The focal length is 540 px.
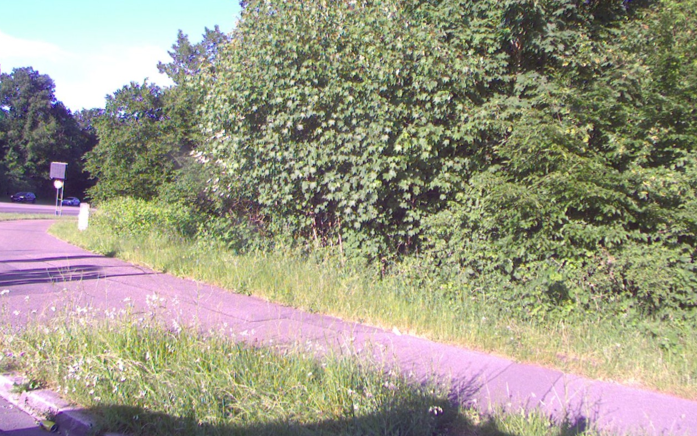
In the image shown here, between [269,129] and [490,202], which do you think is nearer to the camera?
[490,202]

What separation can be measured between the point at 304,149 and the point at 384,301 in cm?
324

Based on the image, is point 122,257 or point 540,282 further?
point 122,257

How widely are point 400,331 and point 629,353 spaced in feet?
9.22

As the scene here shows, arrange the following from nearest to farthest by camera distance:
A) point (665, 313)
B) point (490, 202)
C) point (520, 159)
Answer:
point (665, 313)
point (520, 159)
point (490, 202)

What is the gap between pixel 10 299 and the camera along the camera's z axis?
7.19 metres

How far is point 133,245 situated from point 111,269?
344cm

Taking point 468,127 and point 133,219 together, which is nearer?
point 468,127

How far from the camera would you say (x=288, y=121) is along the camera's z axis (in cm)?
1032

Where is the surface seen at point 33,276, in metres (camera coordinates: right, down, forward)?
(-5.49, 0.98, 9.06)

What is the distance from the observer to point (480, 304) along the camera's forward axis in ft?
28.2

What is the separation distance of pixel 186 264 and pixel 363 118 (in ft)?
14.7

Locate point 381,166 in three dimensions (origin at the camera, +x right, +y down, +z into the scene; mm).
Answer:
(539, -826, 9267)

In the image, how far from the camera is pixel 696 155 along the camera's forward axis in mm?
7684

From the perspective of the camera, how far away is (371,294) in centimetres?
895

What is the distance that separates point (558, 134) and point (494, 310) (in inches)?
104

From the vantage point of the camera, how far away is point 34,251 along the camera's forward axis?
12.8 metres

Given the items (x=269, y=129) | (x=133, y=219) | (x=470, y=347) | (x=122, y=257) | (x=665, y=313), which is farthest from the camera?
(x=133, y=219)

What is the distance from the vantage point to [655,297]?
7.00 metres

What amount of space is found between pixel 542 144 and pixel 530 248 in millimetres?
1567

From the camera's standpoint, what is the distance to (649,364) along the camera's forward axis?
6.32 metres

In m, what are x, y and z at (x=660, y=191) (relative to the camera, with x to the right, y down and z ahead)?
(4.75, -0.38, 8.67)

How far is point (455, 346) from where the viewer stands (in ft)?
23.3
